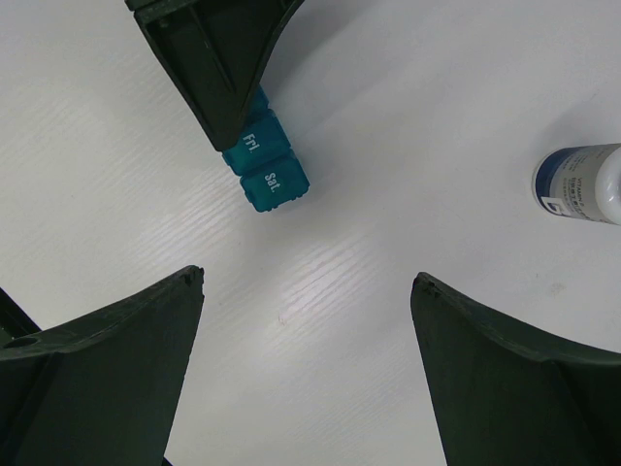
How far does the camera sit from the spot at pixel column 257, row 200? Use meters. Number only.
0.240
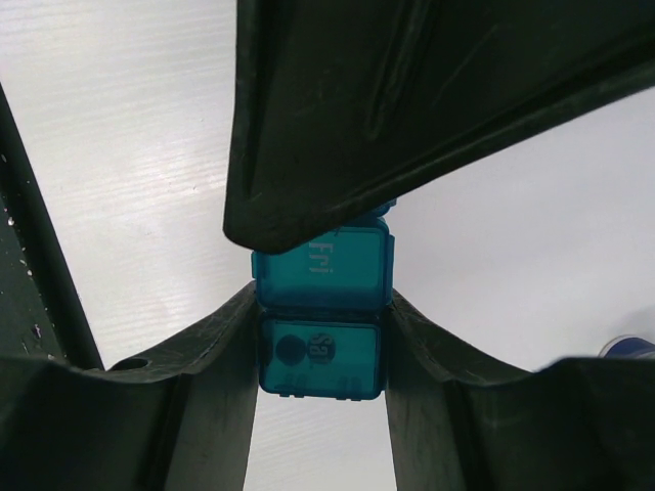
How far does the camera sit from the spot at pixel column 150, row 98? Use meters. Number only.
0.226
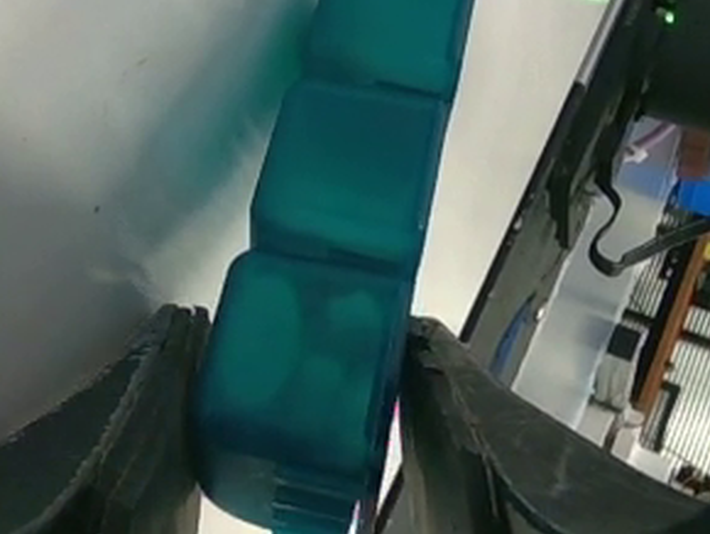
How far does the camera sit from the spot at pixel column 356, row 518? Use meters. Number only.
0.134
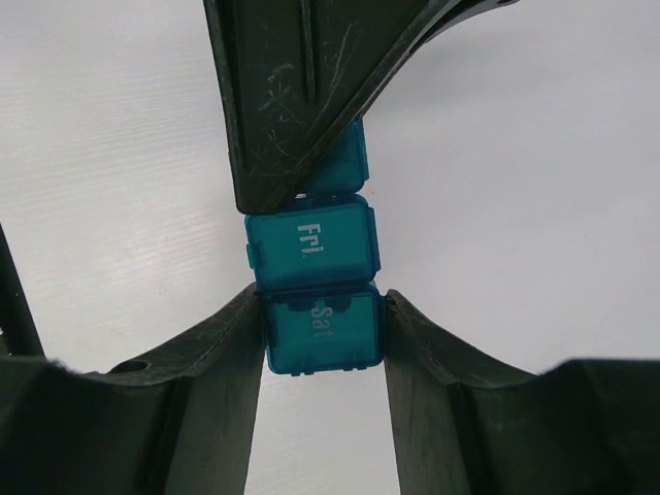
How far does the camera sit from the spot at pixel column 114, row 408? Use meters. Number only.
0.048
